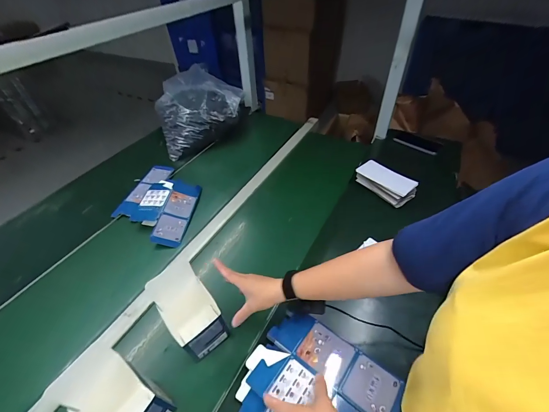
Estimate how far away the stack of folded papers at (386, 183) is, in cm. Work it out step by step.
Edges: (355, 169), (413, 198)
Real size ≈ 19.5 cm
Size in the image = √((413 − 355)² + (198 − 169)²) = 65 px
Focal length ≈ 270 px
Distance from the camera = focal length × real size ÷ size in the image = 270 × 19.5 ÷ 65 = 81.0 cm
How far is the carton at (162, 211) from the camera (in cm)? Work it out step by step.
Edges: (119, 205), (181, 243)
Real size ≈ 21.8 cm
Size in the image = √((181 − 119)² + (243 − 205)²) = 73 px
Distance from the camera = focal length × real size ÷ size in the image = 270 × 21.8 ÷ 73 = 80.6 cm
